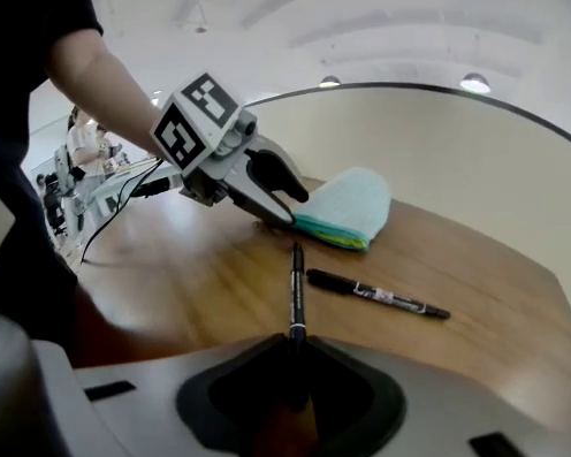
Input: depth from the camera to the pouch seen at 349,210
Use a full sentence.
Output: The distance between the lens and the pouch seen at 349,210 is 9.4 in.
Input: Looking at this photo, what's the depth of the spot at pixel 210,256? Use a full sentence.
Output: The spot at pixel 210,256 lies at roughly 8.0 in from the camera.
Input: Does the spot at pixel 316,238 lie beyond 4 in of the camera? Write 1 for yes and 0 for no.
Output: 1
